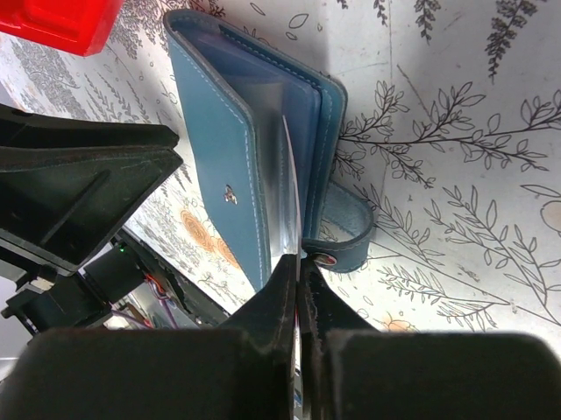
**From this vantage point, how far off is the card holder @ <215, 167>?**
16.2cm.

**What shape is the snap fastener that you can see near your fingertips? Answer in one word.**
Round

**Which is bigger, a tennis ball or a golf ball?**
A tennis ball

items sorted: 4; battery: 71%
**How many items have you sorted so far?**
I have sorted 4 items so far.

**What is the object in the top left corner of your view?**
It is a red plastic container, only partly in view.

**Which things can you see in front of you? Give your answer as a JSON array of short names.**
["blue card holder", "red plastic container", "white surface with leaf drawings", "black gripper fingers", "black mechanical parts"]

